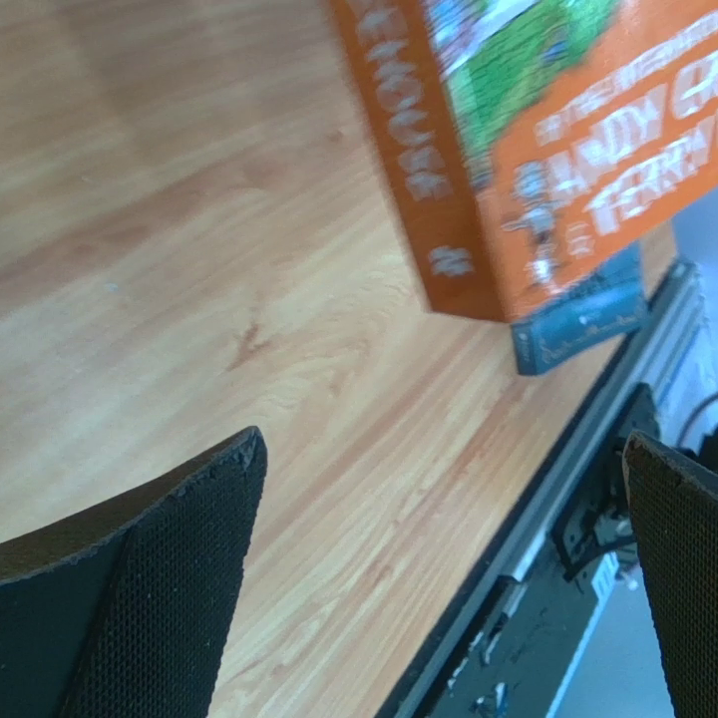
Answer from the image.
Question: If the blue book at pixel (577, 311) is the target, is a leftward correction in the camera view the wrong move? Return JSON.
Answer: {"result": "yes"}

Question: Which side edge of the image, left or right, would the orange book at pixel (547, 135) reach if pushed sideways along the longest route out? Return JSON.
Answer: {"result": "left"}

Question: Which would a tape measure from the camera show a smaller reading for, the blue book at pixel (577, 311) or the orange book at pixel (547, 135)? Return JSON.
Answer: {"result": "the orange book"}

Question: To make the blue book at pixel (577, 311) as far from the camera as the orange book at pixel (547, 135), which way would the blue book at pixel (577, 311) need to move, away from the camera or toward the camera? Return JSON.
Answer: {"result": "toward the camera"}

